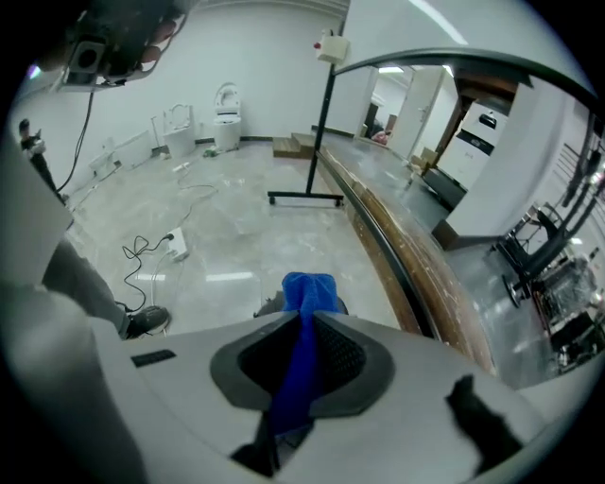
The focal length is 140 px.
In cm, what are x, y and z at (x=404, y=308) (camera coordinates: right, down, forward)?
(46.1, 31.3, 54.9)

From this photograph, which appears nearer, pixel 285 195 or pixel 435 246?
pixel 435 246

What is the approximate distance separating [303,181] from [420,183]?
4.002ft

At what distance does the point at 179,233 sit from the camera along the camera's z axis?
672 millimetres

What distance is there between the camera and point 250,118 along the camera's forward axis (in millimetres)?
1899

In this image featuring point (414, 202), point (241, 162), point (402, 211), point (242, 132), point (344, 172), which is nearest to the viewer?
point (402, 211)

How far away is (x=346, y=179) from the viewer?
40.19 inches

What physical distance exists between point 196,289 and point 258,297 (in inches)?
11.42

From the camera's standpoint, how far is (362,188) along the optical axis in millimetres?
843

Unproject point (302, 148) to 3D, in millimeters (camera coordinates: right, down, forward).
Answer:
(-38, -1218, 1681)

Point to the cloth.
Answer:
(308, 288)

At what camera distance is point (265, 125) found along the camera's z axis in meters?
2.05

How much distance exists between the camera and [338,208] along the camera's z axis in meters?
1.13

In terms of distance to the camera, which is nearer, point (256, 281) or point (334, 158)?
point (256, 281)

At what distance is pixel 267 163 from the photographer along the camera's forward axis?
1.54 meters

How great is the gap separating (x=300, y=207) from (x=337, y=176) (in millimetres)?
522

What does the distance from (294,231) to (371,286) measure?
54.6cm

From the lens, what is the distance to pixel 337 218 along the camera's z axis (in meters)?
1.03
